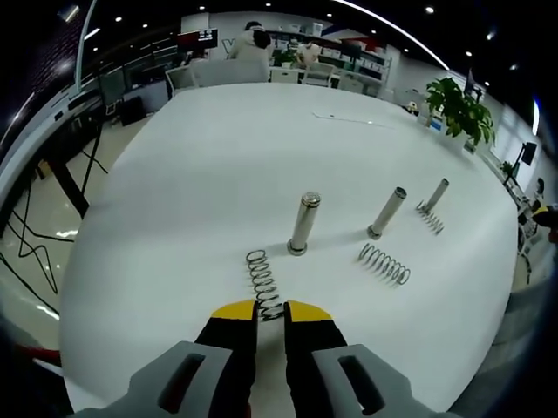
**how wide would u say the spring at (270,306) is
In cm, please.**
Approx. 1.7 centimeters

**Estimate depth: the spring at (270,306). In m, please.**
Approx. 0.122 meters

